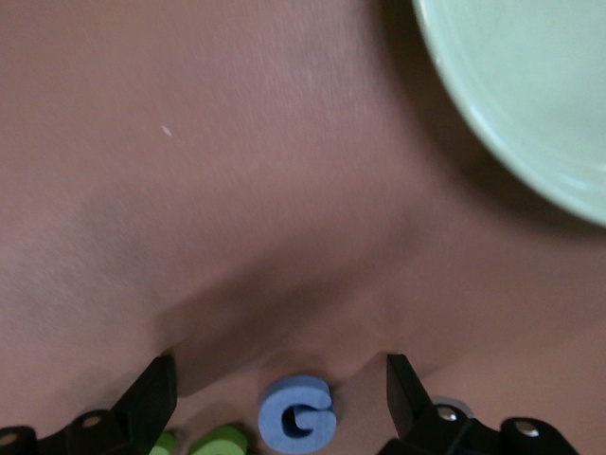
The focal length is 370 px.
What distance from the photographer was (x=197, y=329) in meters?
0.143

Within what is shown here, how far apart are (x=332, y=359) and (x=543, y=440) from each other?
7.5 centimetres

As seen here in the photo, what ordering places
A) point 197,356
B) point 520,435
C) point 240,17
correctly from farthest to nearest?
point 197,356, point 240,17, point 520,435

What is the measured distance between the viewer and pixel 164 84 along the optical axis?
4.98 inches

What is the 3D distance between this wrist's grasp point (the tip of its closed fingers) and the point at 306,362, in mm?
20

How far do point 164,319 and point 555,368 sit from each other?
16.3cm

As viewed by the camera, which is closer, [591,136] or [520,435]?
[520,435]

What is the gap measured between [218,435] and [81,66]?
5.82 inches

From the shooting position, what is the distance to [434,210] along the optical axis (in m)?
0.138

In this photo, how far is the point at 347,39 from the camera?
4.94 inches

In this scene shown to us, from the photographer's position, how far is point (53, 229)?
13.4 centimetres

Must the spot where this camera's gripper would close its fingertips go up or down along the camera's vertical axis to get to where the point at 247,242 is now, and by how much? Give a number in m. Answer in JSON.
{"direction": "up", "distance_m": 0.055}

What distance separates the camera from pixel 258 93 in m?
0.128

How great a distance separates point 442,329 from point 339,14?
0.124 meters

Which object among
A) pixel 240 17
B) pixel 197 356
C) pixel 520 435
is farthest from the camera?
pixel 197 356

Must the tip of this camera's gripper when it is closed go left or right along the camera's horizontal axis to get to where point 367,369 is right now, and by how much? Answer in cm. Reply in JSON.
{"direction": "right", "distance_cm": 3.6}

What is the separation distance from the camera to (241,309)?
0.143 meters

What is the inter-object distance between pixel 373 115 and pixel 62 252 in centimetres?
12.5

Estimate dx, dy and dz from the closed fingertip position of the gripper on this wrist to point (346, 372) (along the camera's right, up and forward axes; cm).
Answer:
(2.8, 0.1, -1.4)

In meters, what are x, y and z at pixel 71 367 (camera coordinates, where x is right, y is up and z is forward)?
(-0.093, -0.055, 0.144)

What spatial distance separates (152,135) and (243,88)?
0.119 ft

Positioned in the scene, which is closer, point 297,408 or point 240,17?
point 240,17

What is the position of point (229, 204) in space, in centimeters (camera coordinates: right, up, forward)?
(-2.8, 0.9, 13.5)

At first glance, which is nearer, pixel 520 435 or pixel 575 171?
pixel 520 435

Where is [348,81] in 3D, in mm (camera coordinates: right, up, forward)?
(15, 52, 128)

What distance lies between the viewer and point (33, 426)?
14.8cm

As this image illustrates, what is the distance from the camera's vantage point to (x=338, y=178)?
135mm
